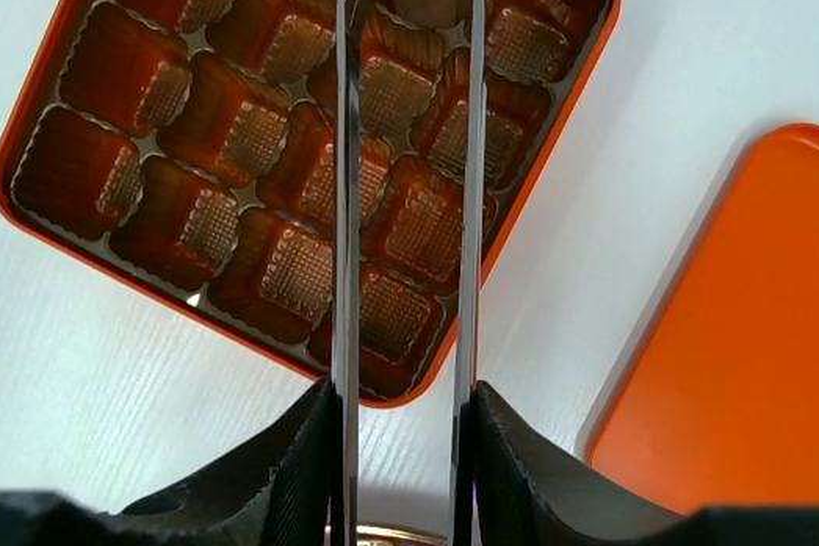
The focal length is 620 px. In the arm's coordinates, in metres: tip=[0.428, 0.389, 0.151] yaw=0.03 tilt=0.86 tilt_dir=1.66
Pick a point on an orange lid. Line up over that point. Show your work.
Orange lid: pixel (764, 391)
Going straight down, the gripper lands at: (420, 367)
Gap right in the image: about 0.149 m
Gap up in the image: about -0.013 m
Image right, in the arm's axes = (cos(yaw), sin(yaw)) = (cos(0.03), sin(0.03)) = (1.000, 0.030)
Image up, in the arm's axes = (-sin(yaw), cos(yaw)) = (-0.030, 1.000)
Move = gap right * image right + gap up * image up = 0.149 * (1.000, 0.030) + (-0.013) * (-0.030, 1.000) = (0.149, -0.009) m
Goal = tip + move = (0.428, 0.389) + (0.149, -0.009) = (0.577, 0.380) m
Distance to move = sqrt(0.149^2 + (-0.009)^2) = 0.149 m
Lined up already (within 0.02 m)? 0.149 >= 0.02, so no
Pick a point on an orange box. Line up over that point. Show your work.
Orange box: pixel (173, 118)
Going straight down, the gripper lands at: (420, 367)
Gap right in the image: about -0.096 m
Gap up in the image: about 0.095 m
Image right, in the arm's axes = (cos(yaw), sin(yaw)) = (cos(0.03), sin(0.03)) = (1.000, 0.030)
Image up, in the arm's axes = (-sin(yaw), cos(yaw)) = (-0.030, 1.000)
Move = gap right * image right + gap up * image up = -0.096 * (1.000, 0.030) + 0.095 * (-0.030, 1.000) = (-0.099, 0.092) m
Goal = tip + move = (0.428, 0.389) + (-0.099, 0.092) = (0.329, 0.481) m
Distance to move = sqrt((-0.099)^2 + 0.092^2) = 0.135 m
Lined up already (within 0.02 m)? 0.135 >= 0.02, so no
